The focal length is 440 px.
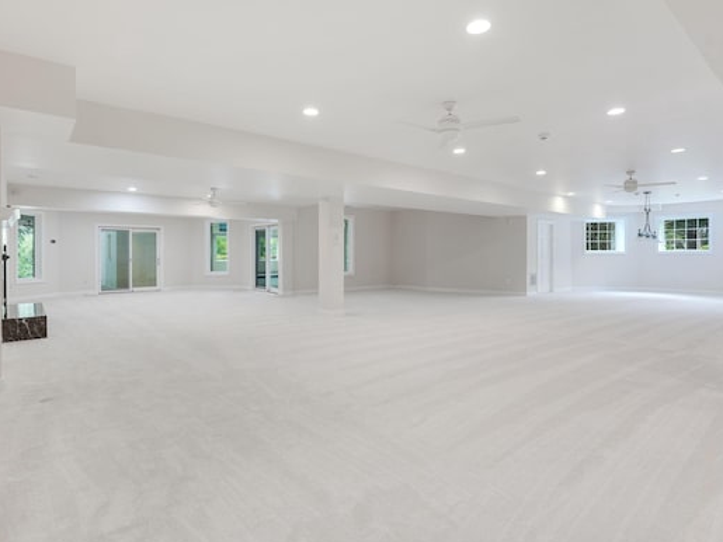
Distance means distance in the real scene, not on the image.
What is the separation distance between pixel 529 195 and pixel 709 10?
341 inches

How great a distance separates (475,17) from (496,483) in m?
2.80

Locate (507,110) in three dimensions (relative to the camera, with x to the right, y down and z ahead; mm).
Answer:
(1564, -1732, 4773)

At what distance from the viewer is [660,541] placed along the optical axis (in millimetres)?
1843

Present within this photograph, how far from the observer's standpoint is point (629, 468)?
246 centimetres

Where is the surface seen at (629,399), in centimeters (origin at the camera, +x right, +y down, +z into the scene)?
(215, 103, 363)

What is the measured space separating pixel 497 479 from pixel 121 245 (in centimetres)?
1259

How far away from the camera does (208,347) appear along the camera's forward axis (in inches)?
214

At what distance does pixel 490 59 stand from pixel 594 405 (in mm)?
2826

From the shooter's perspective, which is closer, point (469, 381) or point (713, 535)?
point (713, 535)

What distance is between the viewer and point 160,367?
14.7 feet

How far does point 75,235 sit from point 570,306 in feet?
40.5

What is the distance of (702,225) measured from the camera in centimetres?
1310

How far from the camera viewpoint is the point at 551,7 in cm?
277

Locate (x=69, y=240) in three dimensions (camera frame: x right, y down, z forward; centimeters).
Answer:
(-761, -79, 1116)

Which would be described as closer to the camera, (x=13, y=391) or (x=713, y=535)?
(x=713, y=535)

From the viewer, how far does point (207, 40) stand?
316cm

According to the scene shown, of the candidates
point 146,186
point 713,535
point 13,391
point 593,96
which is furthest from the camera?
point 146,186

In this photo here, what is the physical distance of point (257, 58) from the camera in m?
3.47

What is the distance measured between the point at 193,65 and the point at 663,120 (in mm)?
5093

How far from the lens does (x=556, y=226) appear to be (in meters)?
13.8

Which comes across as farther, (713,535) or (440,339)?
(440,339)

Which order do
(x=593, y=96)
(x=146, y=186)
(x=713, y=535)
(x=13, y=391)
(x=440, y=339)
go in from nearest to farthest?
(x=713, y=535), (x=13, y=391), (x=593, y=96), (x=440, y=339), (x=146, y=186)
